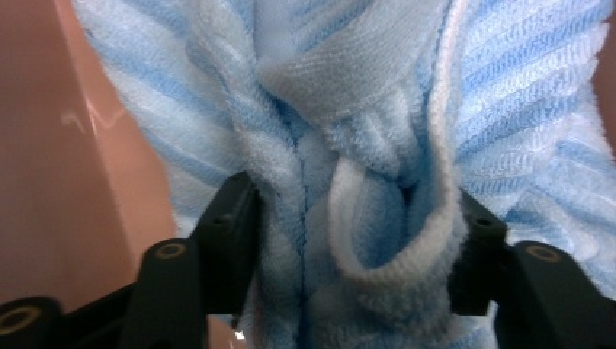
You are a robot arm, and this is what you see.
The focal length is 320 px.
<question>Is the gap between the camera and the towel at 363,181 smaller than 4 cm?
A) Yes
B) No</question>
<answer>B)</answer>
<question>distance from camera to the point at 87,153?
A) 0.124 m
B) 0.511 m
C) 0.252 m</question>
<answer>A)</answer>
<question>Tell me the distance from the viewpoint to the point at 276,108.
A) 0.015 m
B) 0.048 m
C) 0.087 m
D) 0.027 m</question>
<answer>C)</answer>
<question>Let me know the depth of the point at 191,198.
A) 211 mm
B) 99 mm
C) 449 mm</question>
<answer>B)</answer>
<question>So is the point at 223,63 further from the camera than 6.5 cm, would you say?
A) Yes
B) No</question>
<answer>A)</answer>
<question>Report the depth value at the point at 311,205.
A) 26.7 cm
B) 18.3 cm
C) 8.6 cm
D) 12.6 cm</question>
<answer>C)</answer>
